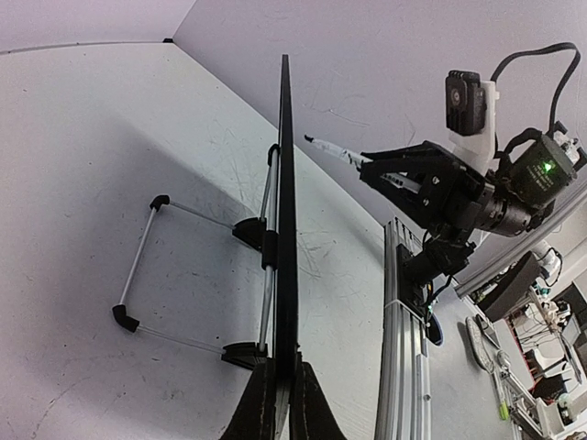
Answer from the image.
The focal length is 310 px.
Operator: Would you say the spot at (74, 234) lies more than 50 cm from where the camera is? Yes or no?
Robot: no
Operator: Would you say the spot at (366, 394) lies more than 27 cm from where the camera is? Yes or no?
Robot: yes
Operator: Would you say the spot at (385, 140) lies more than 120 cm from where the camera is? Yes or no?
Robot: no
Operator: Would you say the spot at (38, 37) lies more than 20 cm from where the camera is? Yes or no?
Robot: yes
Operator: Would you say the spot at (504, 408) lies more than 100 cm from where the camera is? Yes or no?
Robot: no
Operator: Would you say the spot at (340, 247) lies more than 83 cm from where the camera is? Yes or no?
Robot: no
